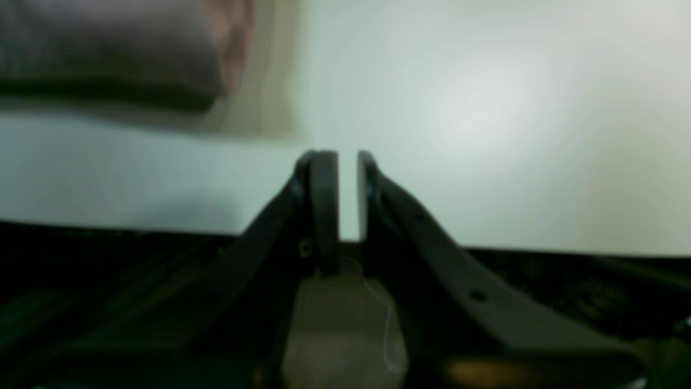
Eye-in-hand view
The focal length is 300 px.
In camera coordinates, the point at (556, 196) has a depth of 0.213 m.
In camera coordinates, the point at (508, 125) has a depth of 0.201 m.
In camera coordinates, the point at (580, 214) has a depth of 0.218 m.
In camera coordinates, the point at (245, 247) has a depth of 0.072 m.
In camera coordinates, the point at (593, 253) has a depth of 0.224 m.
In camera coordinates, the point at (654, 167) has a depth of 0.226 m.
